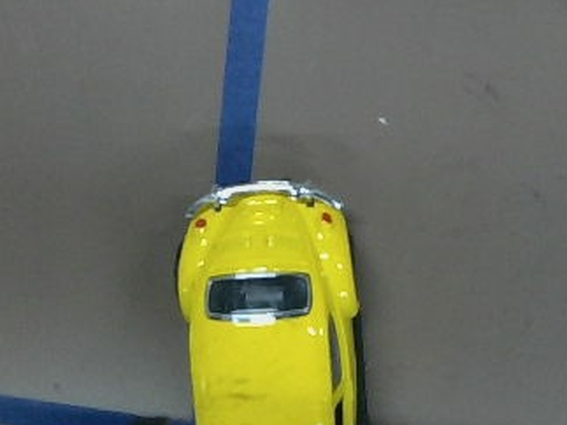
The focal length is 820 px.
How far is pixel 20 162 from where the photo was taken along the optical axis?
0.783ft

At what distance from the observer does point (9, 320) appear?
25.3 centimetres

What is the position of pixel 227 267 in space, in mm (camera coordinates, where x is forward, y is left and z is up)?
(208, 14, -14)

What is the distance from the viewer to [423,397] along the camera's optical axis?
24.3 centimetres

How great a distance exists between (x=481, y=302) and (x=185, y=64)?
0.351ft

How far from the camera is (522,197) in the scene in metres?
0.222

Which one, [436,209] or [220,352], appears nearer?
[220,352]

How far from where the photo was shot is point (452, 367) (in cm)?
23.9

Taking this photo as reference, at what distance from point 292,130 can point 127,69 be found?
4.8 cm

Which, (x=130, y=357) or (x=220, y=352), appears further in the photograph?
(x=130, y=357)

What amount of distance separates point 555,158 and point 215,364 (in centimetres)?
10.5

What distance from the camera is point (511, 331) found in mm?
234

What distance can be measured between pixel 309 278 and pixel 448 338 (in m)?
0.056

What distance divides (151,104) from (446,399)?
120mm

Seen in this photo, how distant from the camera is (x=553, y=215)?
0.222 metres

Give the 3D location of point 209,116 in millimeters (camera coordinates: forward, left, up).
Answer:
(228, 20, 27)

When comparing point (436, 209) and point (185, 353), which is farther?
point (185, 353)

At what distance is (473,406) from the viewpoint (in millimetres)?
242

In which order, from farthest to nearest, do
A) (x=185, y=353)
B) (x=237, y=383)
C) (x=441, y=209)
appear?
(x=185, y=353) → (x=441, y=209) → (x=237, y=383)

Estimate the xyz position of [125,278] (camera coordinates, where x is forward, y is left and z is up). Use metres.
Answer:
(0.245, 0.046, -0.019)

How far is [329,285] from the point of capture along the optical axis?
210mm

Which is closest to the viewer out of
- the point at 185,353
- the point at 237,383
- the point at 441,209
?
the point at 237,383

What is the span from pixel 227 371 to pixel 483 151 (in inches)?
3.50
